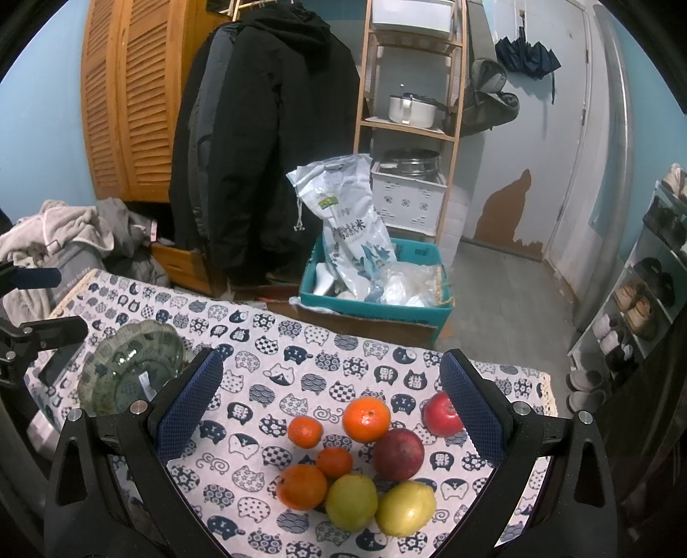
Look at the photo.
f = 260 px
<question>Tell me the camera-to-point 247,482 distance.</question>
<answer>25.7 cm</answer>
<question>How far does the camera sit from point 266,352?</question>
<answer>42.4 cm</answer>
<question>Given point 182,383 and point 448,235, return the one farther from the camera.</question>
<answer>point 448,235</answer>
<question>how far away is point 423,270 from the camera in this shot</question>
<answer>55.1 cm</answer>
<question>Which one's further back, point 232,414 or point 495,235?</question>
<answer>point 495,235</answer>
